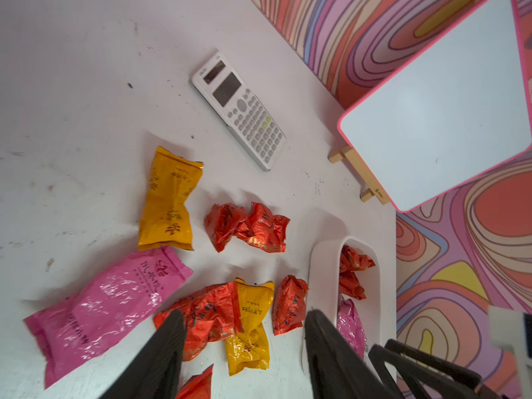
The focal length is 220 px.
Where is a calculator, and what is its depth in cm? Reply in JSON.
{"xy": [220, 85], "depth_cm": 32.2}
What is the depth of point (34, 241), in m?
0.192
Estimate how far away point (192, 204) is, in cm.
28.6
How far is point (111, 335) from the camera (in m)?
0.192
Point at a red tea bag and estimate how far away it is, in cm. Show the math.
Pixel: (289, 308)
Edge pixels: (287, 332), (292, 275)
Size in pixels = sqrt((292 - 287)^2 + (332 - 275)^2) = 57 px
Real size: about 8.4 cm
Distance from the camera = focal length * real size / size in pixels = 220 * 8.4 / 57 = 32.4 cm
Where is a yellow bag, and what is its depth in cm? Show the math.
Pixel: (176, 173)
Edge pixels: (165, 244), (176, 156)
Size in pixels = sqrt((176 - 165)^2 + (244 - 156)^2) = 89 px
Real size: about 8.9 cm
Distance from the camera = focal length * real size / size in pixels = 220 * 8.9 / 89 = 22.0 cm
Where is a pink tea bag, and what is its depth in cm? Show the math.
Pixel: (76, 329)
Edge pixels: (89, 283), (123, 337)
Size in pixels = sqrt((123 - 89)^2 + (337 - 283)^2) = 64 px
Real size: about 5.4 cm
Distance from the camera = focal length * real size / size in pixels = 220 * 5.4 / 64 = 18.6 cm
